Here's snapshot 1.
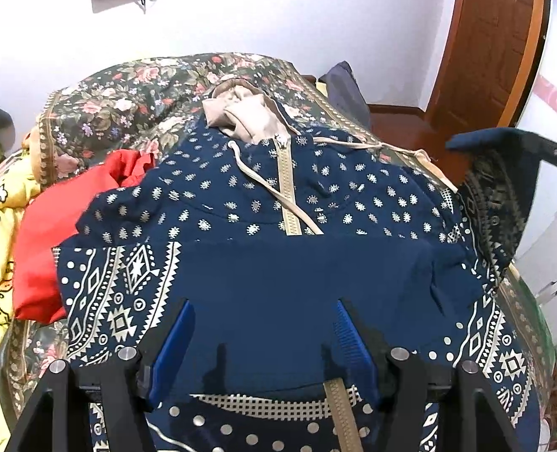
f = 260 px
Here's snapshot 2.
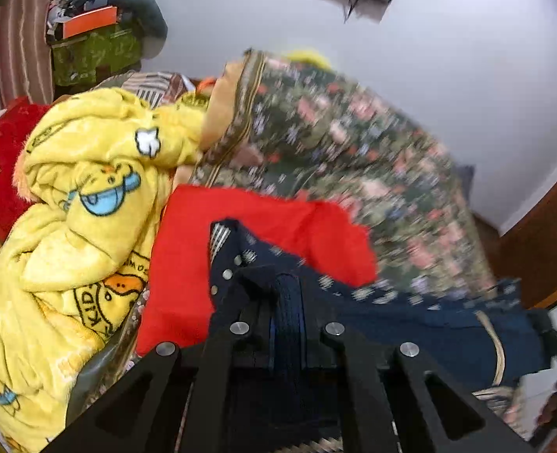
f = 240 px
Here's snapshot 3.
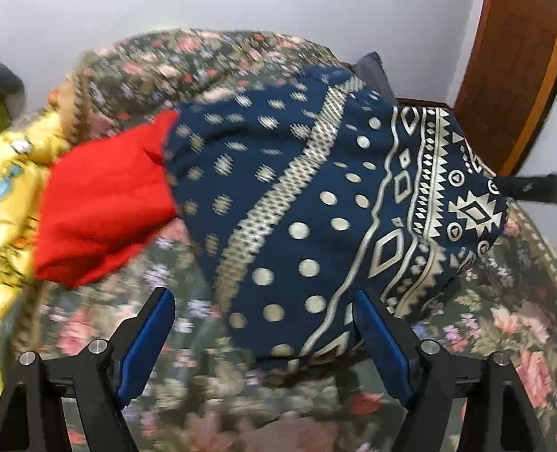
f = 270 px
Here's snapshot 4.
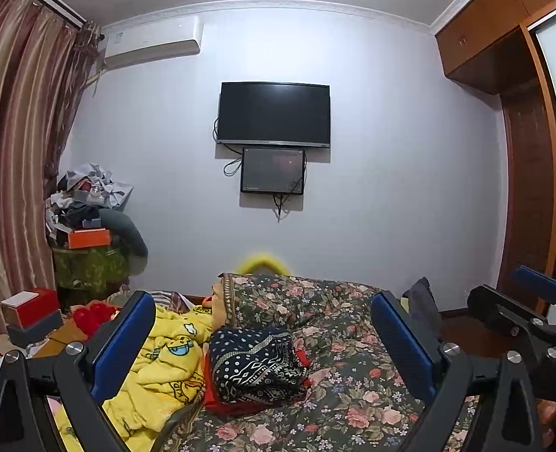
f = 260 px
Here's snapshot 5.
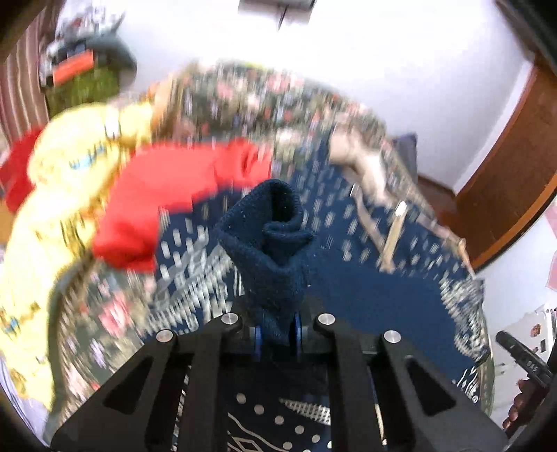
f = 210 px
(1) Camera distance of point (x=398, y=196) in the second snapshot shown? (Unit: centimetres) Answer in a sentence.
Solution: The camera is separated from point (x=398, y=196) in the second snapshot shown by 38.6 centimetres.
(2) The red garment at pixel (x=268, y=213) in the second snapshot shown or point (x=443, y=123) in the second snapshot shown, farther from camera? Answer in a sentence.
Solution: Ranking the red garment at pixel (x=268, y=213) in the second snapshot shown and point (x=443, y=123) in the second snapshot shown by depth, the farther comes out as point (x=443, y=123) in the second snapshot shown.
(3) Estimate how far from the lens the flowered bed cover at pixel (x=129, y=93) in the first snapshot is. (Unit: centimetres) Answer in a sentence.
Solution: Seen from the camera, the flowered bed cover at pixel (x=129, y=93) in the first snapshot lies at a depth of 43.8 centimetres.
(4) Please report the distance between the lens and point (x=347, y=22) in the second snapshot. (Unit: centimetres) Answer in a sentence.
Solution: By my estimate, point (x=347, y=22) in the second snapshot is 79.4 centimetres from the camera.
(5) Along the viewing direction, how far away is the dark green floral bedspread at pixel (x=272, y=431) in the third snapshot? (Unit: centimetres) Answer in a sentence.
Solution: Looking through the camera, the dark green floral bedspread at pixel (x=272, y=431) in the third snapshot is about 12.3 centimetres away.
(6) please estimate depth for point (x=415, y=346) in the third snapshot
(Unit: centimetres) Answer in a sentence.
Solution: Point (x=415, y=346) in the third snapshot sits 7.3 centimetres from the camera.
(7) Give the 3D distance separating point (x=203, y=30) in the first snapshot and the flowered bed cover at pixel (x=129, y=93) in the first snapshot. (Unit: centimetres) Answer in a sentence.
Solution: The straight-line distance between point (x=203, y=30) in the first snapshot and the flowered bed cover at pixel (x=129, y=93) in the first snapshot is 88.3 centimetres.
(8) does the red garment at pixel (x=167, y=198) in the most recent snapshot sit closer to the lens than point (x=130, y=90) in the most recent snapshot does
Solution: Yes.
